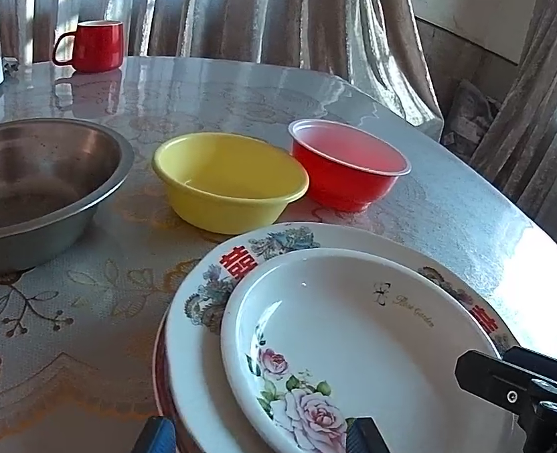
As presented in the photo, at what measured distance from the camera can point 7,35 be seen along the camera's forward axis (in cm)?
135.9

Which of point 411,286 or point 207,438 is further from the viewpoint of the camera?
point 411,286

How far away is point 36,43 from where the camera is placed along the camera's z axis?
1433 millimetres

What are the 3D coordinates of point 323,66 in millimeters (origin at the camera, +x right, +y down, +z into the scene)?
(201, -727, 1753)

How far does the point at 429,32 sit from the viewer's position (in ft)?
7.49

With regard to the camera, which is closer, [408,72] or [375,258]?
[375,258]

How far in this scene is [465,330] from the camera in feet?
0.71

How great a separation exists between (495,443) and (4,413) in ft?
0.76

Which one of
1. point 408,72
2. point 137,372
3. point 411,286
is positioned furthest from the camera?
point 408,72

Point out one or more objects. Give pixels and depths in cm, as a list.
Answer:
- red mug [94,45]: 59.1 cm
- yellow bowl [229,183]: 34.7 cm
- red bowl [348,171]: 32.8 cm
- steel bowl [7,191]: 26.4 cm

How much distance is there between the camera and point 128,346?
197 mm

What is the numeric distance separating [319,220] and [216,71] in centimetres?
49.1

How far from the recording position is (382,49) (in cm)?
183.7

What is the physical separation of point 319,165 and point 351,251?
0.372 feet

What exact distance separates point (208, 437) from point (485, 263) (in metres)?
0.34

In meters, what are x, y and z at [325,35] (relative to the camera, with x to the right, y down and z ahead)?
(0.213, -0.863, 1.699)

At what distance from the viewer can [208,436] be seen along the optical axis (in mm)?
127

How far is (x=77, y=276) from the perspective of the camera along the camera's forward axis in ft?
0.76
